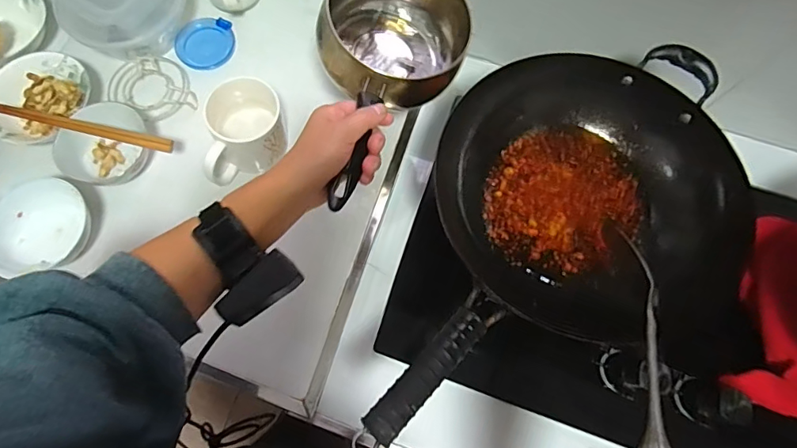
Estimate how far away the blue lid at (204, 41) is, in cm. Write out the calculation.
Edges: (174, 44), (235, 44)
Real span: about 8.9 cm
Span in pixels = 235 - 174 = 61 px
Focal length: about 490 px
Distance = focal length * real span / span in pixels = 490 * 8.9 / 61 = 71.5 cm
